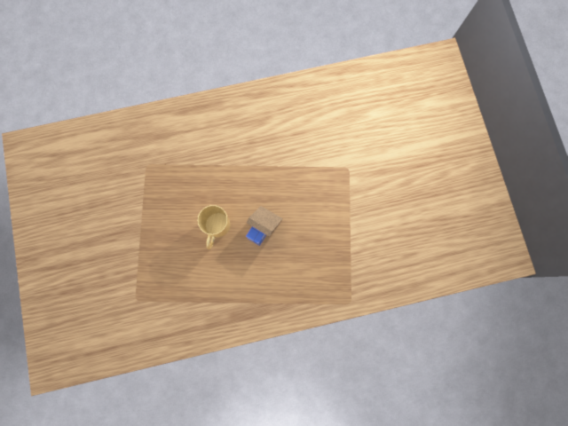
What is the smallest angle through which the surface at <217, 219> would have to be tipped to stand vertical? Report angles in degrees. About 90 deg.
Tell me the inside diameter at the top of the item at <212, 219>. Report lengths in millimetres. About 81 mm.
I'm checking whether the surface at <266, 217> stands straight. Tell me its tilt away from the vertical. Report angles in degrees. About 36 deg.
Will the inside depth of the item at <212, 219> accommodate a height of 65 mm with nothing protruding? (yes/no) Yes.
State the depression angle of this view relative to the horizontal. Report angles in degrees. About 80 deg.
